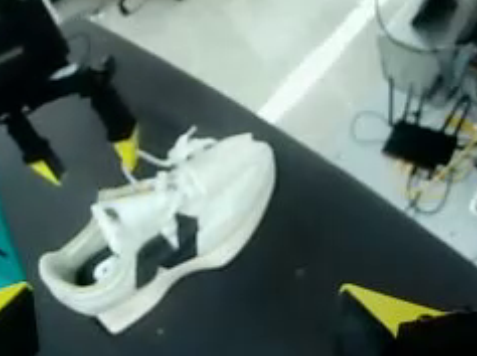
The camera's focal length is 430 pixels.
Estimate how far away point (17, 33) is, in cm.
30.5
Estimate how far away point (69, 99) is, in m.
0.802
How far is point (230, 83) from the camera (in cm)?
175.7
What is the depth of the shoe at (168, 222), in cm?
46.1
